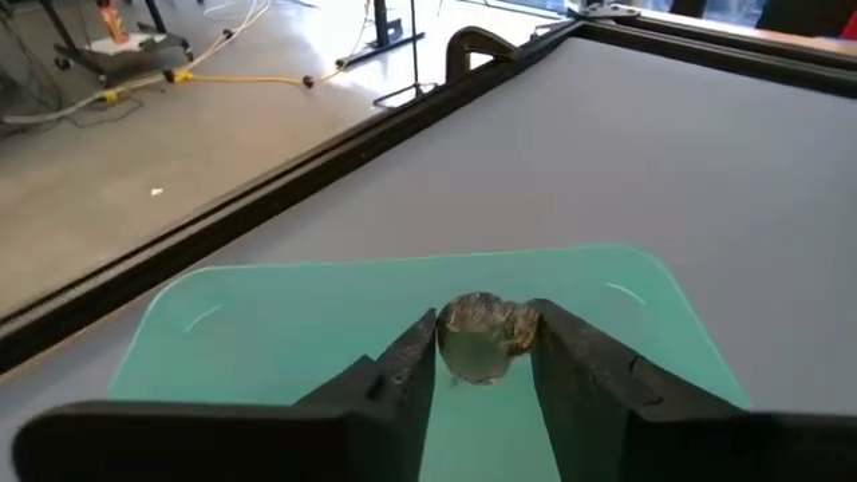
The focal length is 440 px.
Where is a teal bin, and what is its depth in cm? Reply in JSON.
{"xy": [269, 336], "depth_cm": 18.8}
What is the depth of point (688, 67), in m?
0.446
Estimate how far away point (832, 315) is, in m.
0.221
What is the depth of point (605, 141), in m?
0.348
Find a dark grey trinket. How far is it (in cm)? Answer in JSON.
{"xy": [485, 332], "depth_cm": 9.5}
